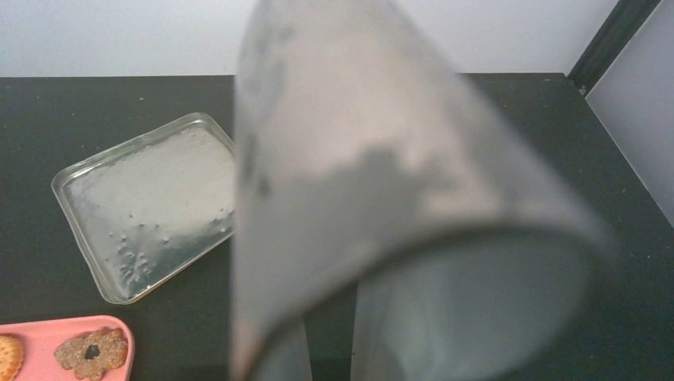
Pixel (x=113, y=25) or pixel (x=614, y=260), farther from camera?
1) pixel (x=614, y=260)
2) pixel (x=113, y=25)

2

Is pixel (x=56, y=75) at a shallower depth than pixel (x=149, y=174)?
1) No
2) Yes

1

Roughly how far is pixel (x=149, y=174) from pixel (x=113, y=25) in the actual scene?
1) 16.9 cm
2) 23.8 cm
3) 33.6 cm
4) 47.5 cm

2

